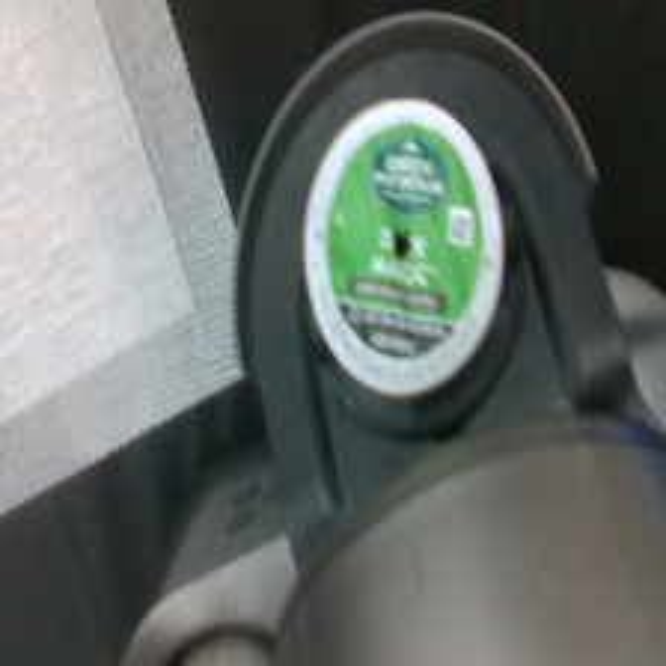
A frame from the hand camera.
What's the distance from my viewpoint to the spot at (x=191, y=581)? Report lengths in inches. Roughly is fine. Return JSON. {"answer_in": 15}
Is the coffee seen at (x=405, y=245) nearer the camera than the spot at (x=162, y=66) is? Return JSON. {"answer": true}
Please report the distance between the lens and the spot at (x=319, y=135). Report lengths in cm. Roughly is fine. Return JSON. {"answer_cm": 21}
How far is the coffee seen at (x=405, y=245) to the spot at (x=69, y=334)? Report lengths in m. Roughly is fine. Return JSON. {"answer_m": 0.37}
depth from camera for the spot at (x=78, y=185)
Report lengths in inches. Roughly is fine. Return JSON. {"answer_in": 19}
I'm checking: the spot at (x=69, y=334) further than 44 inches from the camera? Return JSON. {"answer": false}
